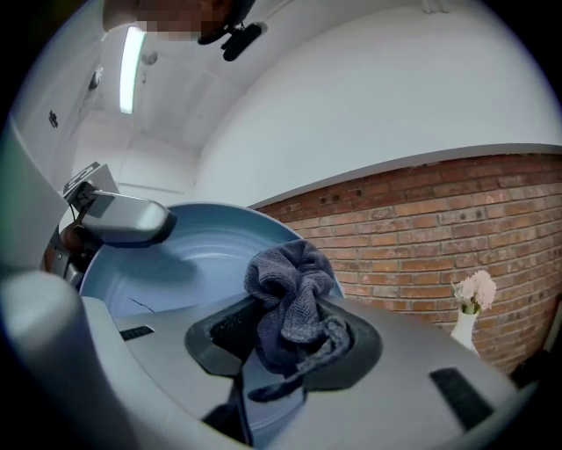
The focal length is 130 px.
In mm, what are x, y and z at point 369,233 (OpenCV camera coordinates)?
(413, 40, 559)

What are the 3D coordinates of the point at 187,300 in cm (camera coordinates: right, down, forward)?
(-9.2, 7.3, 10.3)

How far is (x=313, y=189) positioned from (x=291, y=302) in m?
0.71

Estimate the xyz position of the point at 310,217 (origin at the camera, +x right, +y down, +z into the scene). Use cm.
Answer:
(17.6, -4.5, 80.0)

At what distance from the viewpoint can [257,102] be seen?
3.444 feet

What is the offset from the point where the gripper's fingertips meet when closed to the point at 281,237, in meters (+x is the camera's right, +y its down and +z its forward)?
(0.007, -0.041, 0.020)

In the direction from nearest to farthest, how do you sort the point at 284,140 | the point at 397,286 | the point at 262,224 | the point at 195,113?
the point at 262,224, the point at 397,286, the point at 284,140, the point at 195,113

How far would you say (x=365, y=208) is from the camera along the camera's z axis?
578 millimetres

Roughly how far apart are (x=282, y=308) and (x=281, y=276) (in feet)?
0.08

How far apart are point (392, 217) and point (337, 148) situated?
0.41 m

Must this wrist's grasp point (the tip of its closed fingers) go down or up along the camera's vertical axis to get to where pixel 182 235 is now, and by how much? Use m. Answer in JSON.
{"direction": "up", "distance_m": 0.042}

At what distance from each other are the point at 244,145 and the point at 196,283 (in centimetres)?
130.7

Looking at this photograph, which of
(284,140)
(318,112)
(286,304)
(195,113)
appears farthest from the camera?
(195,113)

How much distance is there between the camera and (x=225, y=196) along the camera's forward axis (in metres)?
1.29

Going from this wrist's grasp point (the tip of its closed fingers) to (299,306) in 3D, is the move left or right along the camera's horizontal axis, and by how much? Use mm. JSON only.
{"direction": "right", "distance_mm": 19}

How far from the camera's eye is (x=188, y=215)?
0.10 meters

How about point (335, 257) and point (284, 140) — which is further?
point (284, 140)

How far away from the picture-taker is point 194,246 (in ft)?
0.38

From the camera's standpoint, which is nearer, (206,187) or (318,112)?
(318,112)

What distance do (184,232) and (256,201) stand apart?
855 mm

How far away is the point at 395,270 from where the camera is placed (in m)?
0.46

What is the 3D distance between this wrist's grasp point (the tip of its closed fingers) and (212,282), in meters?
0.06

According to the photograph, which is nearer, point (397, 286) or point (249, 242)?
point (249, 242)

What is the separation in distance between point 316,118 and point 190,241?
871 mm

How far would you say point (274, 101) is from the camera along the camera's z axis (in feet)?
2.92

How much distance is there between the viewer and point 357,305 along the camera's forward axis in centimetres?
7.0

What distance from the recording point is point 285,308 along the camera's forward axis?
0.09 metres
